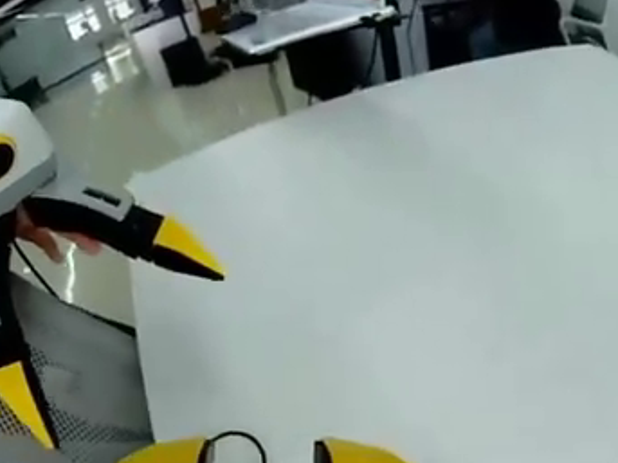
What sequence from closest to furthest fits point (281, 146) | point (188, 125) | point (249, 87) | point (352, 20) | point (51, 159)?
point (51, 159) → point (281, 146) → point (352, 20) → point (188, 125) → point (249, 87)

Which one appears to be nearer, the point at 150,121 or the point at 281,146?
the point at 281,146

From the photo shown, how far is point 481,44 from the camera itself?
5.788ft

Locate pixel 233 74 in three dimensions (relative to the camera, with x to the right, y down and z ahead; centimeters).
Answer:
(-69.9, -153.3, 343.2)

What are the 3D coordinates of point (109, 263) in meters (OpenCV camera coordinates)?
(-1.023, 0.160, 1.762)

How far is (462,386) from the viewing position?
0.21 m

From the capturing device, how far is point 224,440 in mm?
209

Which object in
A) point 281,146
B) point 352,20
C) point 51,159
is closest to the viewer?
point 51,159

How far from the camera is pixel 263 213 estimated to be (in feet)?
1.24

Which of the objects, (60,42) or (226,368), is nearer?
(226,368)

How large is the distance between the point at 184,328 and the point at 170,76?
12.294ft

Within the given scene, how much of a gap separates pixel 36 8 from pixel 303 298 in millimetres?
6079

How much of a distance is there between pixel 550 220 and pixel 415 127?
0.730 feet

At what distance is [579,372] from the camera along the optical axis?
0.647 ft

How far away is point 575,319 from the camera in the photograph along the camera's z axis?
0.23m

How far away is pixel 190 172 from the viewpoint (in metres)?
0.48

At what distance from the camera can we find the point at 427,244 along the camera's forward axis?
1.020ft

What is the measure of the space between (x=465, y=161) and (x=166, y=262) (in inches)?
12.96

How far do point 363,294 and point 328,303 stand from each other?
0.03m

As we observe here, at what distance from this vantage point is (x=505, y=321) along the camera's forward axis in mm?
241

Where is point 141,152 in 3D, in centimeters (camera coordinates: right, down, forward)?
(-118.3, -58.3, 249.8)

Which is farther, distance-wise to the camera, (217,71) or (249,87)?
(217,71)

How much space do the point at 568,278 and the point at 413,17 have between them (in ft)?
6.27
